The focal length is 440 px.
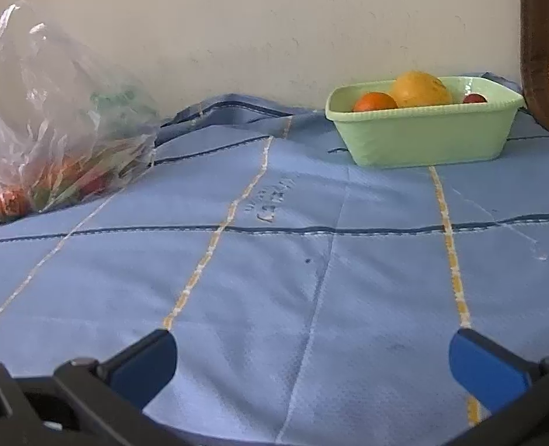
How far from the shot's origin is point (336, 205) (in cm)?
31.2

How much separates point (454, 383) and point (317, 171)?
240mm

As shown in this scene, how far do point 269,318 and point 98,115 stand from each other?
1.154 ft

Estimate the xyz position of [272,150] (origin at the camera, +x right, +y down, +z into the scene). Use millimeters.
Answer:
(-2, -69, 415)

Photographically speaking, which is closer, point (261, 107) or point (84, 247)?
point (84, 247)

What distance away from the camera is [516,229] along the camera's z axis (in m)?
0.239

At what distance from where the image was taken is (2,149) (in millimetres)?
408

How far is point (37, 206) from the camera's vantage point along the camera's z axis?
43.0 centimetres

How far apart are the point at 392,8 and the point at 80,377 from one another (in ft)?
1.581

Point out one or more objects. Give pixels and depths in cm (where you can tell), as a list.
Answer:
- red fruit [475, 98]
- light green tub [425, 135]: 32.8 cm
- large yellow-orange fruit [422, 90]: 40.2 cm
- clear plastic bag [51, 118]

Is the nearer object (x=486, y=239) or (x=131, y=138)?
(x=486, y=239)

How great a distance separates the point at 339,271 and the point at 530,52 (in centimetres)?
38.7

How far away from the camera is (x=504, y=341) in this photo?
0.557ft

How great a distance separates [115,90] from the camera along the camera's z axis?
468 mm

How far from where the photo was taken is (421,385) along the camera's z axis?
16.4cm

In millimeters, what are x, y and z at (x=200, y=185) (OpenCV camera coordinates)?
(-68, -34, 396)

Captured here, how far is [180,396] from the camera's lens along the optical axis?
0.609 feet

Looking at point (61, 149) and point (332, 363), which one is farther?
point (61, 149)
